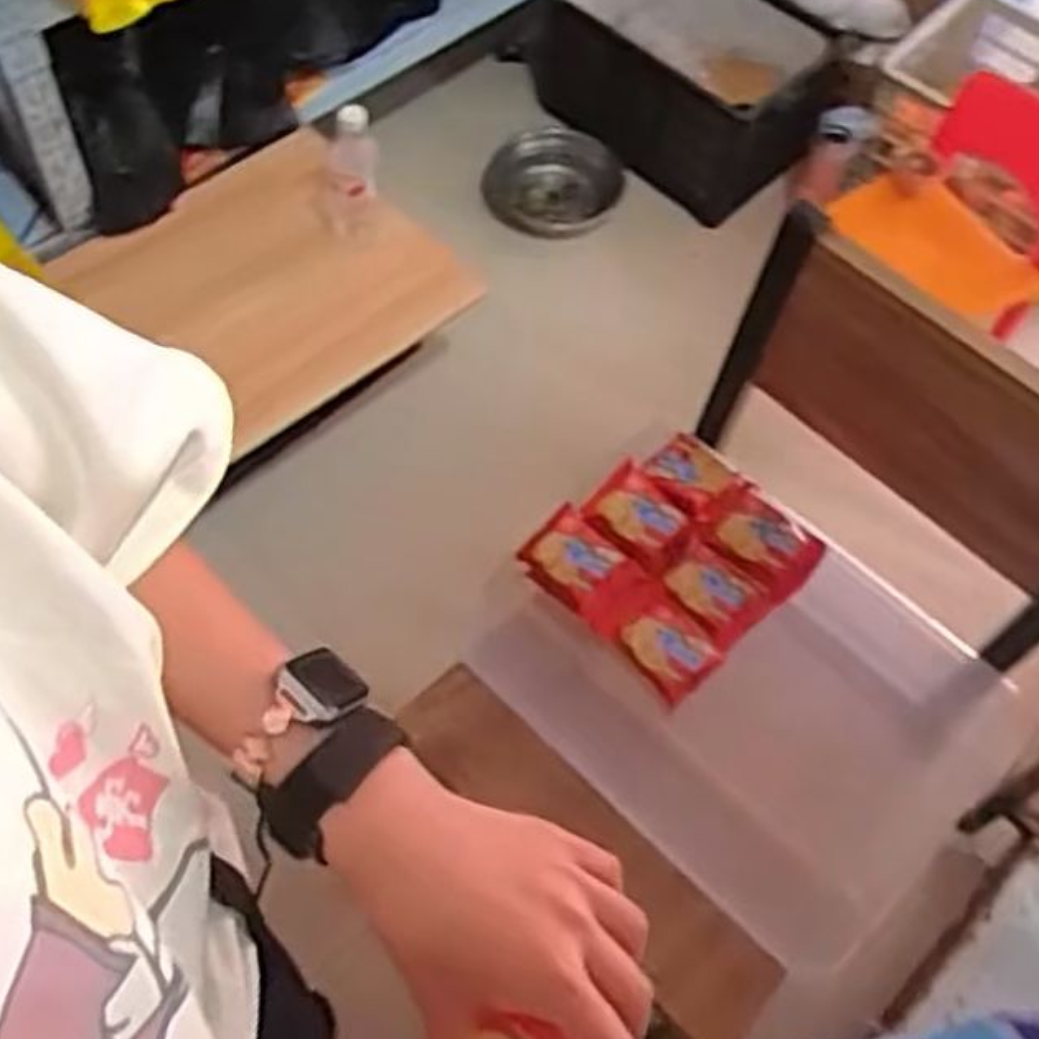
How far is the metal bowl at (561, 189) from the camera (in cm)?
192.9
